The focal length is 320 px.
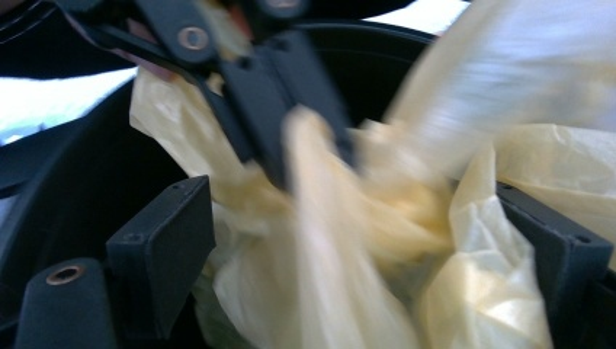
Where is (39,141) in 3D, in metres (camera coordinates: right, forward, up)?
(-0.369, 0.432, 0.044)

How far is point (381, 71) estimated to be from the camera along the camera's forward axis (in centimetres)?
19.0

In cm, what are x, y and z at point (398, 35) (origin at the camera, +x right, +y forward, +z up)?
(5.0, 17.3, 7.6)

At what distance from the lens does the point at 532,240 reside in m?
0.071

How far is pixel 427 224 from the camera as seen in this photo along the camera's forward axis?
0.287 feet

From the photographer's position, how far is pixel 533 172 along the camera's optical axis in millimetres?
89

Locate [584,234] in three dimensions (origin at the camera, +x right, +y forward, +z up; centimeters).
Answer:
(5.8, 6.5, -1.3)

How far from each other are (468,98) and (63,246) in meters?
0.180

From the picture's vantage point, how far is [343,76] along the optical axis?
196mm

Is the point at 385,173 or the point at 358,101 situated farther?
the point at 358,101

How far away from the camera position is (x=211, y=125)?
0.385 ft

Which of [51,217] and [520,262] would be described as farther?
[51,217]

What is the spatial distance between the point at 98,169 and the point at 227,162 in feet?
0.301

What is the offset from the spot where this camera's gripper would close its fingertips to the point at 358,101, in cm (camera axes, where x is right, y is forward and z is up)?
(2.4, 9.5, 5.4)

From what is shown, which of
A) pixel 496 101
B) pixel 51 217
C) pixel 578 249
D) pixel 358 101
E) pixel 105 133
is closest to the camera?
pixel 578 249

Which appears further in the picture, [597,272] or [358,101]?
[358,101]

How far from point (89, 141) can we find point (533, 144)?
0.609 feet

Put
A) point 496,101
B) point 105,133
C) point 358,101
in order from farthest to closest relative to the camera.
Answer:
1. point 358,101
2. point 105,133
3. point 496,101

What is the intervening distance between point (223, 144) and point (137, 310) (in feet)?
0.214

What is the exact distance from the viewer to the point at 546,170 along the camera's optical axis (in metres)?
0.087

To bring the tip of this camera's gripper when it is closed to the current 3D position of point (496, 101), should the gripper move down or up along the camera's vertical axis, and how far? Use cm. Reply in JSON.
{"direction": "up", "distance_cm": 2.6}

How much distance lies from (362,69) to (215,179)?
11.7 cm

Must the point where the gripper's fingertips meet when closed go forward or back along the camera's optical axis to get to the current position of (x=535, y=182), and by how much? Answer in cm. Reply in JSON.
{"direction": "back", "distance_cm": 2.4}

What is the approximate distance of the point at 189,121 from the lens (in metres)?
0.119

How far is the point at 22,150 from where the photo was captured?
16.87 inches

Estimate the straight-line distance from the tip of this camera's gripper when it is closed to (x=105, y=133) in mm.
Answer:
128
